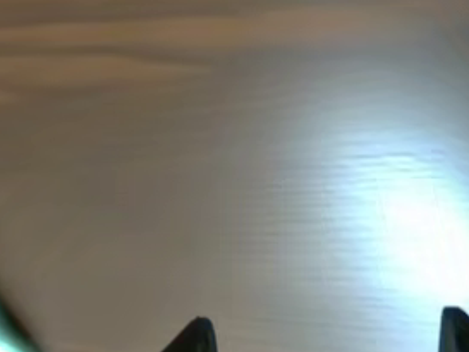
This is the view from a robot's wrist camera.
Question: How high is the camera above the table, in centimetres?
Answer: 20.7cm

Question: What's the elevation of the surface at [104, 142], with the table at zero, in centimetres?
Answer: 0.0cm

